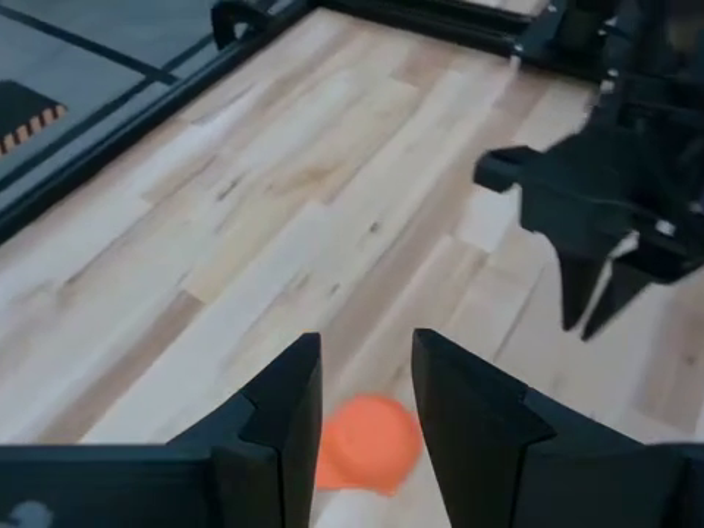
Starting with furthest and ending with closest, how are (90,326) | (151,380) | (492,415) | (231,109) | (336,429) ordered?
(231,109), (90,326), (151,380), (336,429), (492,415)

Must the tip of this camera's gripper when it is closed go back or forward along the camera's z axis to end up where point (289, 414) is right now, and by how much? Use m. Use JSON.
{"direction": "back", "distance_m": 0.045}

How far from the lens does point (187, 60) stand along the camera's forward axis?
2253 mm

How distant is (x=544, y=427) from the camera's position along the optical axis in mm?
63

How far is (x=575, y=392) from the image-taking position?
35.0 cm

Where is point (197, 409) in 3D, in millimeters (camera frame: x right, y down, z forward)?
(-116, 110, 348)

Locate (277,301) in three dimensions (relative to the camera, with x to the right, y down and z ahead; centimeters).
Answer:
(-6.4, 3.2, 40.3)

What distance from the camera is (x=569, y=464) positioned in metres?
0.051

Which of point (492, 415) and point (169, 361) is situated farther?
point (169, 361)

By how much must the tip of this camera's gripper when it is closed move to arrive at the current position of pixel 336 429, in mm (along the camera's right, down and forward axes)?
(-14, 92, 213)

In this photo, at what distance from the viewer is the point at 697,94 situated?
211 mm

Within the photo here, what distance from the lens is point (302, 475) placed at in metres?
0.075

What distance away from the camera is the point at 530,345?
0.373 metres

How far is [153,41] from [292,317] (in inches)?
98.98

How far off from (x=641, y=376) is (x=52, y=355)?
0.460m

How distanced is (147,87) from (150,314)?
2.082 m

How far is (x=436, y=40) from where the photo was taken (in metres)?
0.636

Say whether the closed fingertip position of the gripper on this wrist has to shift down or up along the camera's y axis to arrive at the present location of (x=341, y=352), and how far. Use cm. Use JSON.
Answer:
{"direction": "down", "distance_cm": 4.9}

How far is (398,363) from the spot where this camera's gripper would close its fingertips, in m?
0.265

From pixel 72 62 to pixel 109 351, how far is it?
2510mm

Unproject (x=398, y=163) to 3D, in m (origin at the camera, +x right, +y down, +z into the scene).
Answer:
(0.047, -0.104, 0.497)

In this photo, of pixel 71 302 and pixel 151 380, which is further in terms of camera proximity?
pixel 71 302

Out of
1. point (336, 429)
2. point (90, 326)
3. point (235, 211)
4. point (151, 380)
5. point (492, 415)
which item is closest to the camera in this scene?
point (492, 415)

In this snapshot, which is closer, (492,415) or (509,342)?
(492,415)

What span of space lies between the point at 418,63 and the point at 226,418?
24.21 inches

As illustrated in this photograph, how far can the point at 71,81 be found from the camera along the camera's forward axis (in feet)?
7.184

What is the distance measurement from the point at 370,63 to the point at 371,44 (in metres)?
0.047
